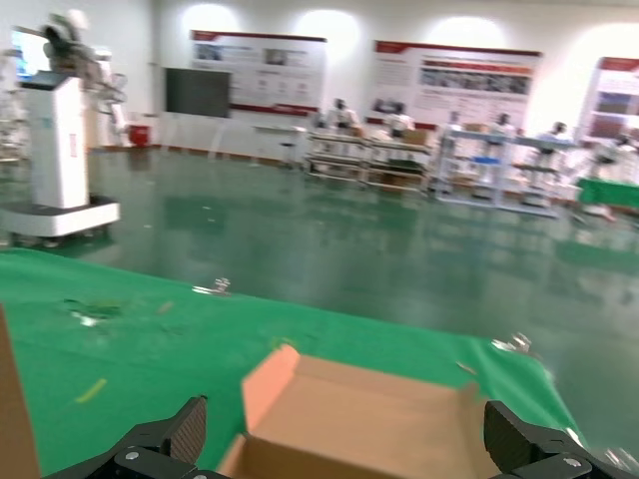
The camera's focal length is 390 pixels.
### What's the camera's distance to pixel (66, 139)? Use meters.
2.463

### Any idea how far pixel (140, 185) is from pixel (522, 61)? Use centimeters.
526.9

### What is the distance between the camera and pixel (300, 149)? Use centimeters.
631.9

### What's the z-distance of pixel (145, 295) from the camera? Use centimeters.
74.6

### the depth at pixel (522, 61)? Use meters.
5.342

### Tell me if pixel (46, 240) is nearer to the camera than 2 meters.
no

